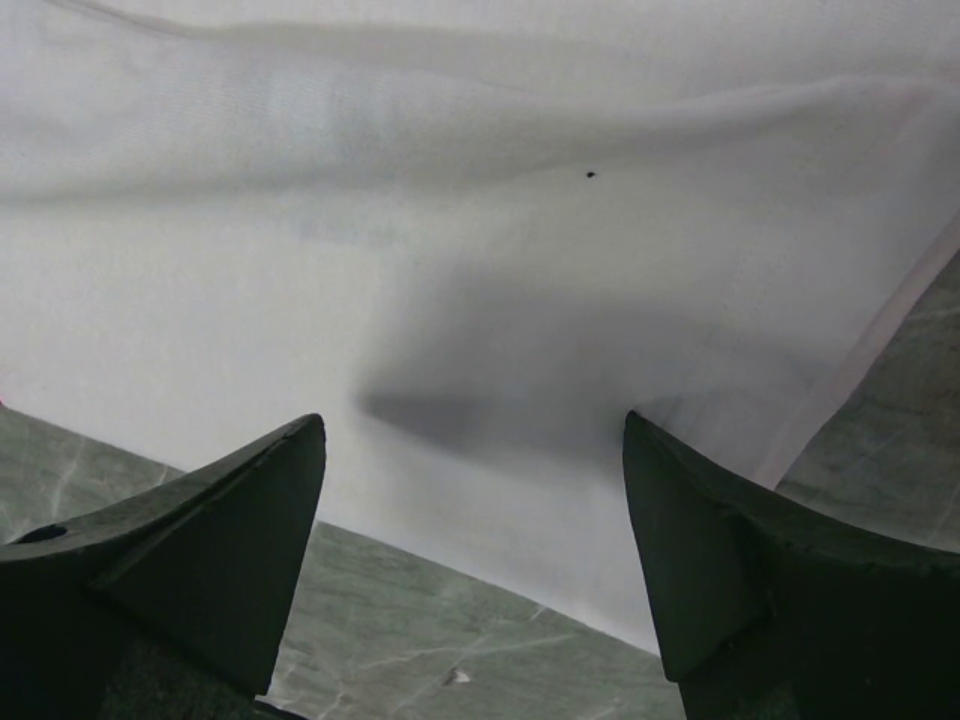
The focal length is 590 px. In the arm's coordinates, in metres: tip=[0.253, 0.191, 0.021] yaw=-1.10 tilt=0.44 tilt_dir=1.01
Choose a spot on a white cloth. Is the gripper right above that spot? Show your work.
White cloth: at (278, 210)
Spot straight below the gripper: (481, 409)
Offset right in the image ≈ -0.049 m
Offset up in the image ≈ 0.051 m
Image right, in the arm's axes = (cos(yaw), sin(yaw)) = (cos(-1.10), sin(-1.10)) = (0.454, -0.891)
Image up, in the arm's axes = (-sin(yaw), cos(yaw)) = (0.891, 0.454)
Move = offset right × image right + offset up × image up = -0.049 × (0.454, -0.891) + 0.051 × (0.891, 0.454) = (0.023, 0.067) m
Target = tip + move = (0.253, 0.191) + (0.023, 0.067) = (0.276, 0.258) m
Distance to move = √(0.023² + 0.067²) = 0.071 m
Lined up (within 0.02 m)? 0.071 ≥ 0.02, so no
